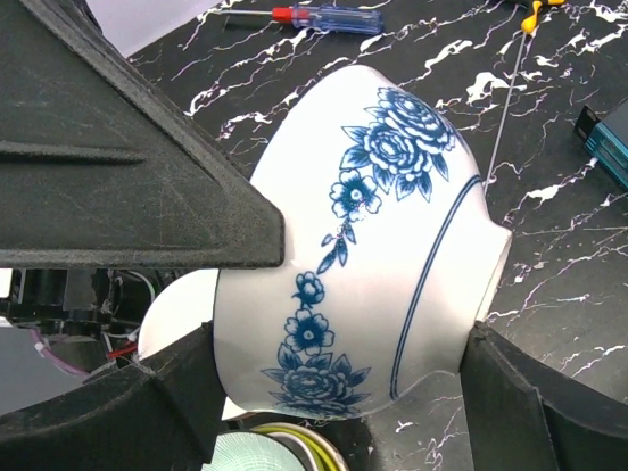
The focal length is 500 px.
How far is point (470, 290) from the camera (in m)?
0.124
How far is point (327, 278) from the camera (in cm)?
11.1
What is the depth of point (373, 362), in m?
0.120
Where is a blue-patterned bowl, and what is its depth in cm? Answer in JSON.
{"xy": [340, 323], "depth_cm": 11.4}
